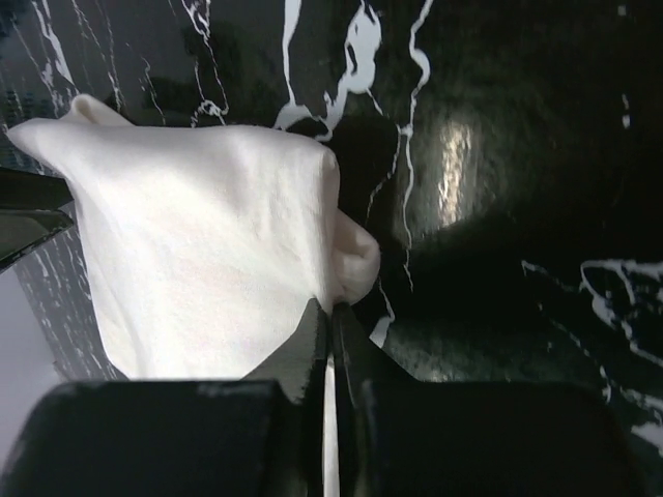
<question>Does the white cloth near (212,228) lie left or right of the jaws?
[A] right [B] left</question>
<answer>[B]</answer>
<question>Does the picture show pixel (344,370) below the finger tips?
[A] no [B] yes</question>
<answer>[B]</answer>
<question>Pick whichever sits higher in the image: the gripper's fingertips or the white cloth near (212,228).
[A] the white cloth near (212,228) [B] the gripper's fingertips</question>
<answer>[A]</answer>
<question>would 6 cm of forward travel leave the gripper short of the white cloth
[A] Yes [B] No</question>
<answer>[B]</answer>
